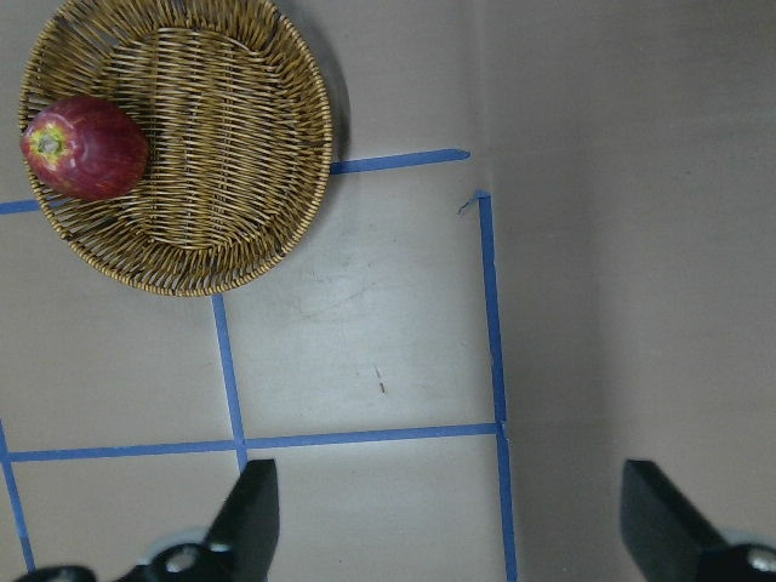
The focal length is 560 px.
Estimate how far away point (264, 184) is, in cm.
46.4
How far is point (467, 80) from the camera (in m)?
0.446
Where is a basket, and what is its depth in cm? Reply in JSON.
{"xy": [220, 79], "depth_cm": 45.3}
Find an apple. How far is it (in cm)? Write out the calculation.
Location: (85, 148)
Endpoints: (50, 186), (124, 111)
Apparent size = √((124 − 50)² + (186 − 111)²) = 105 px
Real size ≈ 7.8 cm
Depth = focal length × real size ÷ apparent size = 560 × 7.8 ÷ 105 = 41.6 cm
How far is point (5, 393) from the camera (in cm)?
52.3
